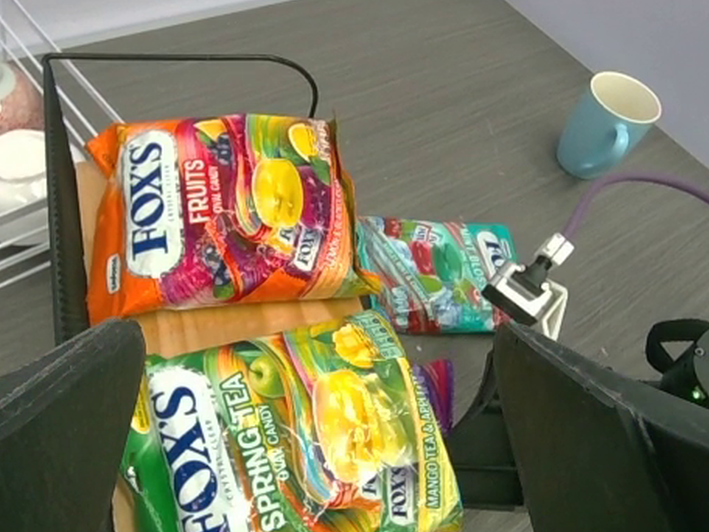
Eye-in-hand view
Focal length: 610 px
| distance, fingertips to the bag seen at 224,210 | 0.20m |
